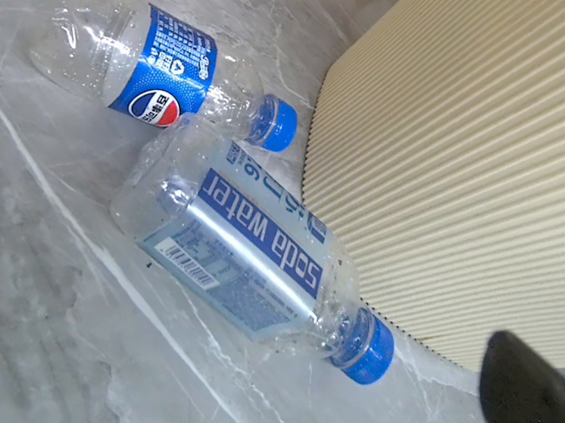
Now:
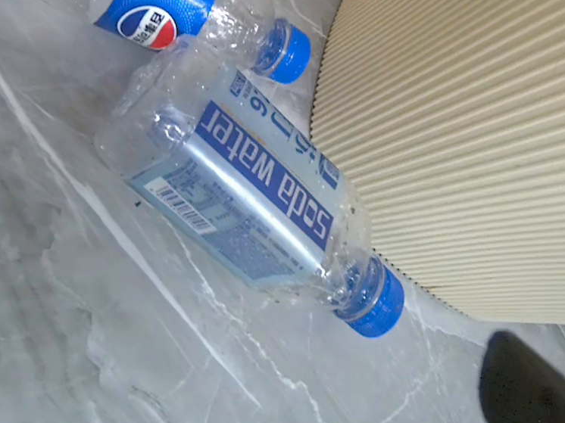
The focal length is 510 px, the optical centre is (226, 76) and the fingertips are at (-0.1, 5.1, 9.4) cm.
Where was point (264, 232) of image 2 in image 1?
[261, 283]
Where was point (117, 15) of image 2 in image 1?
[128, 99]
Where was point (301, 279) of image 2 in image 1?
[296, 326]
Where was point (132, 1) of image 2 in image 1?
[141, 87]
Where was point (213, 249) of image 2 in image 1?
[217, 303]
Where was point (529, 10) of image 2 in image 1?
[474, 80]
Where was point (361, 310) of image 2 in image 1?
[354, 357]
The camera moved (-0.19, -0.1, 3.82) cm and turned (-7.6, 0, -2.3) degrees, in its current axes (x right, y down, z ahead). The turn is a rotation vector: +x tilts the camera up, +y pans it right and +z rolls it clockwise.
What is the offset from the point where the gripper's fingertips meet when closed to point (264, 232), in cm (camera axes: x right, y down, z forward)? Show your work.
Same point in image 1: (261, 283)
Lens distortion: small, but non-square pixels can throw off triangulation
Estimated depth ≈ 20.2 cm
Right of the camera ≈ 1.5 cm
Down from the camera ≈ 5.8 cm
From the fingertips = (right, down, depth) - fingertips = (1.5, 5.8, 20.2) - (-0.1, 5.1, 9.4) = (1.6, 0.7, 10.8) cm
Would closing now pinch that exact spot? no
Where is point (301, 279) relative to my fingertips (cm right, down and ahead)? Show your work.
Same point in image 1: (296, 326)
Lens distortion: small, but non-square pixels can throw off triangulation
Estimated depth ≈ 21.2 cm
Right of the camera ≈ 3.1 cm
Down from the camera ≈ 7.9 cm
From the fingertips = (right, down, depth) - fingertips = (3.1, 7.9, 21.2) - (-0.1, 5.1, 9.4) = (3.2, 2.8, 11.8) cm
Would closing now pinch that exact spot? no
